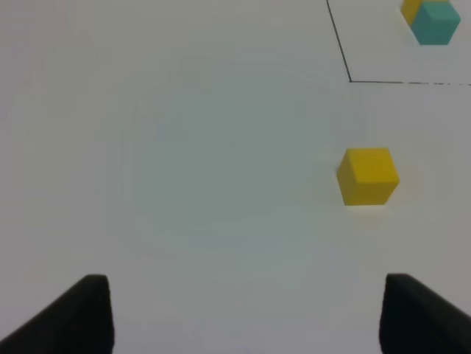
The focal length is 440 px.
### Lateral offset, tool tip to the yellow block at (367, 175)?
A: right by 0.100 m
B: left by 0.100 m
A

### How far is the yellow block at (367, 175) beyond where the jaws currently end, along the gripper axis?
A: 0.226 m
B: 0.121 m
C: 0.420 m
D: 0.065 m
A

